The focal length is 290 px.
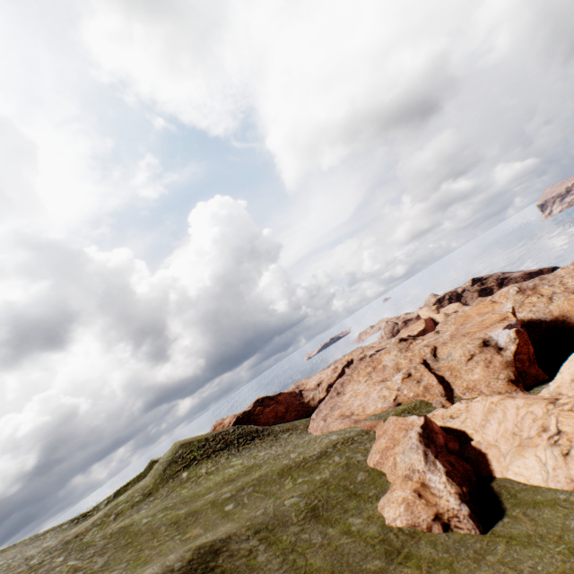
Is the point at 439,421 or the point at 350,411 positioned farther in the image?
the point at 350,411

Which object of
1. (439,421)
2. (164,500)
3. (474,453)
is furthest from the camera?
(164,500)

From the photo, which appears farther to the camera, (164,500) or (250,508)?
(164,500)

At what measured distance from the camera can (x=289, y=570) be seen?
44.6ft

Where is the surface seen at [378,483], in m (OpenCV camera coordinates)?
(6.45, 13.80, 20.12)

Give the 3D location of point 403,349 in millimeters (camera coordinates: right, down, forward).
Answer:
(24863, 13343, 61438)

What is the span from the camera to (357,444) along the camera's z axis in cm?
2881

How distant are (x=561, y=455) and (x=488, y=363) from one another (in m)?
20.7

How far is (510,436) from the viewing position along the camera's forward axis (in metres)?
18.8

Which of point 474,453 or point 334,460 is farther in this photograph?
point 334,460

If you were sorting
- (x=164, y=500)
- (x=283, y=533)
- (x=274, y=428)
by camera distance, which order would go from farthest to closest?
(x=274, y=428) → (x=164, y=500) → (x=283, y=533)

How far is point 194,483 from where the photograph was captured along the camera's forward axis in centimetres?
3612

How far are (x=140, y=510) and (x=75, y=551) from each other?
14125 millimetres

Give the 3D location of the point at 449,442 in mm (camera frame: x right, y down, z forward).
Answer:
(12531, 11979, 22094)

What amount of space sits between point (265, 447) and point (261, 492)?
733 inches

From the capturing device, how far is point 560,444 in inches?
607

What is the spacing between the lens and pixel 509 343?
33.8 metres

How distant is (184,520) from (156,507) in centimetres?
1265

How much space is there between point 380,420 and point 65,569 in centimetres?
3023

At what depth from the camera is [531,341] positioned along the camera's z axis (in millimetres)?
49906

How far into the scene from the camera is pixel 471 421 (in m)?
23.5

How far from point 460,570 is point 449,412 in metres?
17.3

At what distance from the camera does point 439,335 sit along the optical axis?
175 ft
